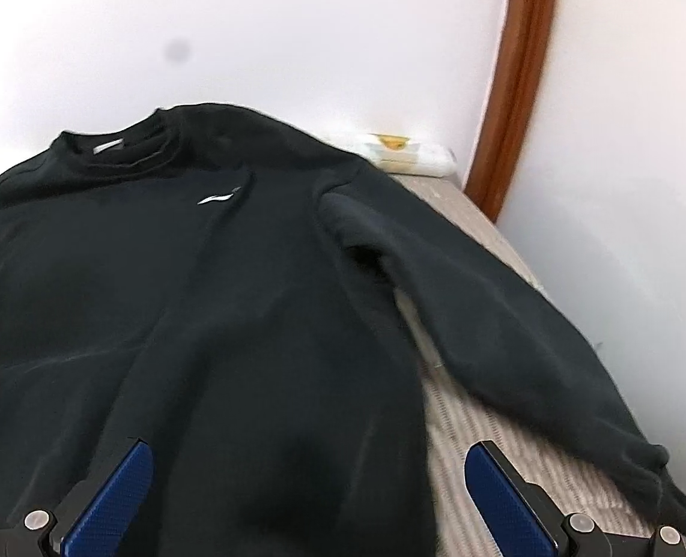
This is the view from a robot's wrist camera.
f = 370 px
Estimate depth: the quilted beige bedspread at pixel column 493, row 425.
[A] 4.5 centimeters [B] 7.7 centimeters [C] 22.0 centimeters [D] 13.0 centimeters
C
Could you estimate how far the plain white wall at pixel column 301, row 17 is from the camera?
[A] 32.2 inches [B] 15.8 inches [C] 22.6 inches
B
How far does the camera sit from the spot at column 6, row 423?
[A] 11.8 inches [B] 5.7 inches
B
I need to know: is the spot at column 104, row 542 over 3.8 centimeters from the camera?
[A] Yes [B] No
A
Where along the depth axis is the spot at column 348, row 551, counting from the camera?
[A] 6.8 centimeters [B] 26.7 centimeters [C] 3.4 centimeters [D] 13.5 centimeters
D
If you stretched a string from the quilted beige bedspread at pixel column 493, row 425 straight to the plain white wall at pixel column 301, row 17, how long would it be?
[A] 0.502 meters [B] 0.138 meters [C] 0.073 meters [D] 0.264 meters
A
